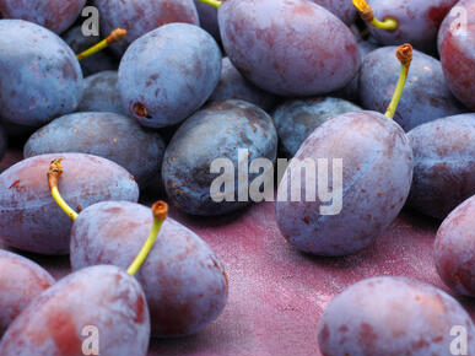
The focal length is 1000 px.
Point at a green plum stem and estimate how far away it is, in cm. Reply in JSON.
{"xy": [403, 75], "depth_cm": 32.7}
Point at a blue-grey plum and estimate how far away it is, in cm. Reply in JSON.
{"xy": [398, 328], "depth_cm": 24.7}
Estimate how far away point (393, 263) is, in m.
0.32
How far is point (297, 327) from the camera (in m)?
0.29
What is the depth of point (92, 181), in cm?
30.3
